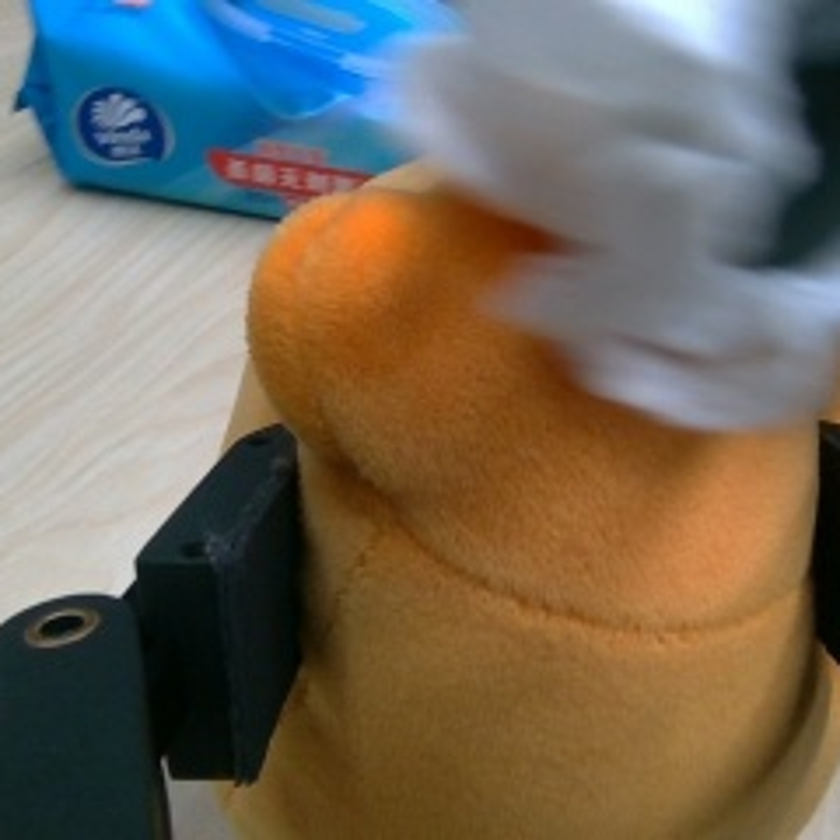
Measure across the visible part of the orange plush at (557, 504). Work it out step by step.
Physical size ~ 5.4 cm
Edge pixels: (302, 504), (813, 504)
Apparent size = 813 - 302 = 511 px
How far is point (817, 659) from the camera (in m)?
0.089
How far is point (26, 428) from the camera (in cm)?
21.1
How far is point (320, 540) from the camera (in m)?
0.080
